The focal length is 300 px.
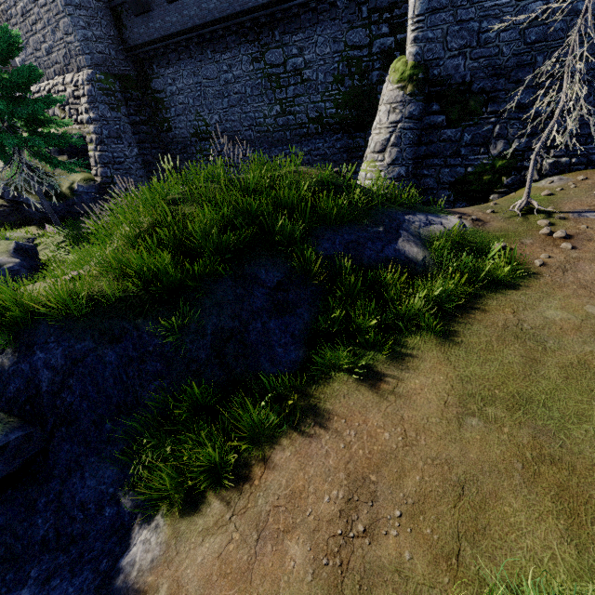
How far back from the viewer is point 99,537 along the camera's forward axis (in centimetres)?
457

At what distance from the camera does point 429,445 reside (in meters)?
4.49

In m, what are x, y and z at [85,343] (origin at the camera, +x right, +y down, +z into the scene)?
(-3.84, 0.83, 5.38)

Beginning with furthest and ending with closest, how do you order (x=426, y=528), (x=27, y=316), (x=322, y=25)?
(x=322, y=25)
(x=27, y=316)
(x=426, y=528)

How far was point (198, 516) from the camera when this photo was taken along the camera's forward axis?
14.7ft

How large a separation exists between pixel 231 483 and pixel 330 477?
153 cm

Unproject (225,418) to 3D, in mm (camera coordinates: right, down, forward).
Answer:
(-1344, 2264, 5551)

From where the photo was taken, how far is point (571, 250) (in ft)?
25.3

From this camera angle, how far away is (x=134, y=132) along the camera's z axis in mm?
21797

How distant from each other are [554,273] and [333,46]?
1614 cm

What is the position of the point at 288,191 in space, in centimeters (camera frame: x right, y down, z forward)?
(-22, -269, 752)

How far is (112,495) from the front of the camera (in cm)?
492

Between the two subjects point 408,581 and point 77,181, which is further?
point 77,181

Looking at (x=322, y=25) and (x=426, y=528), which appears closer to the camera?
(x=426, y=528)

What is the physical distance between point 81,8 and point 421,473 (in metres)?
29.2

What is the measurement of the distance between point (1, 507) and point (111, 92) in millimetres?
24100

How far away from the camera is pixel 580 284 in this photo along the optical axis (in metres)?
6.65

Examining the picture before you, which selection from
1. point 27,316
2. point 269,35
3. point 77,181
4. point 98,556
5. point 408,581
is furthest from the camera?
point 77,181

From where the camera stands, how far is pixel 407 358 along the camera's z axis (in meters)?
5.89

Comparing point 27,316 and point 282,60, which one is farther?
point 282,60

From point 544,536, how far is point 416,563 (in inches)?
59.5

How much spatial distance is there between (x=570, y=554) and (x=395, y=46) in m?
19.3

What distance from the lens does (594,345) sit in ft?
17.5
